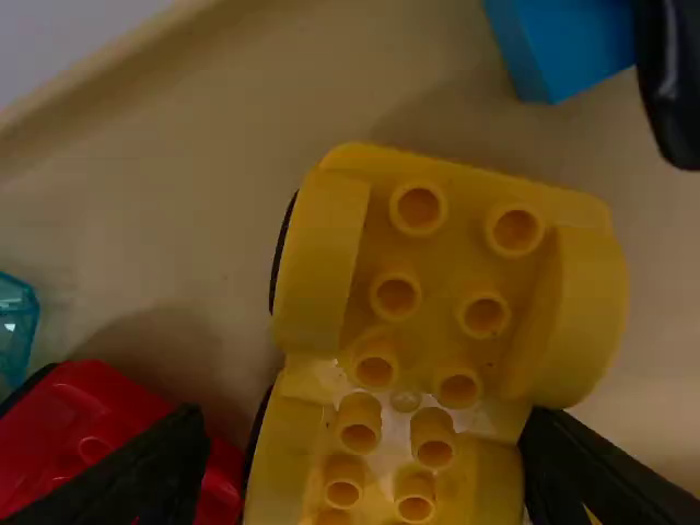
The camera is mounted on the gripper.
estimated depth of the spot at (323, 79) (cm): 8.8
estimated depth of the spot at (458, 124) (cm): 8.9
range offset the spot at (680, 382) behind the spot at (540, 199) (cm): 3.6
